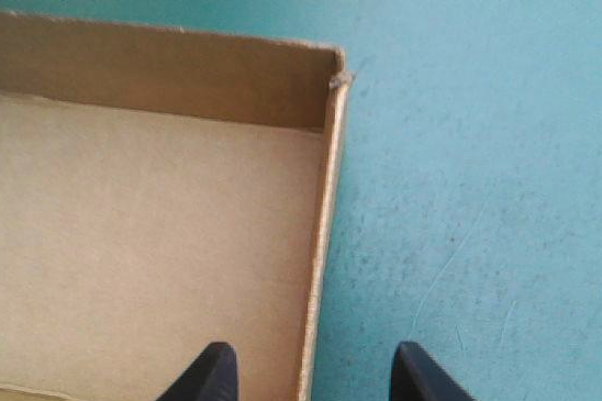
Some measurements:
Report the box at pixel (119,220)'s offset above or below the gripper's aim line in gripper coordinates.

3.1 cm down.

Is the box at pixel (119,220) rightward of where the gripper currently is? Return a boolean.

False

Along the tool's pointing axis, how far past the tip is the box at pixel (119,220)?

20.2 cm.

